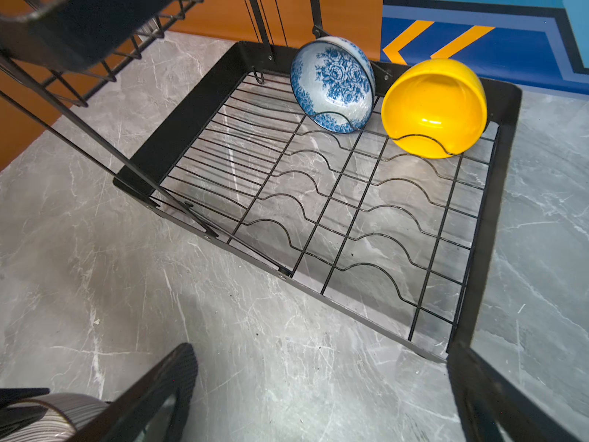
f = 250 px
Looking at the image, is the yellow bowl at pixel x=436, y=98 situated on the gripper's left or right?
Right.
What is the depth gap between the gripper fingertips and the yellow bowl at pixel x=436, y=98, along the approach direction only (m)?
Roughly 0.255m.
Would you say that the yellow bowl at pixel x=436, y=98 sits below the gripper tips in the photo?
No.
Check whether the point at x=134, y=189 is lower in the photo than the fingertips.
No.
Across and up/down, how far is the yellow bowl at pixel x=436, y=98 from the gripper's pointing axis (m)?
Right by 0.134m, up by 0.069m.
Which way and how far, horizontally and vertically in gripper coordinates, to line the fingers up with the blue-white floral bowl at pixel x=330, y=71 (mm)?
Right by 11mm, up by 98mm.
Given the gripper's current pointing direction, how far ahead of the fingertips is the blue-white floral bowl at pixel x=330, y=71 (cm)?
Roughly 32.8cm.
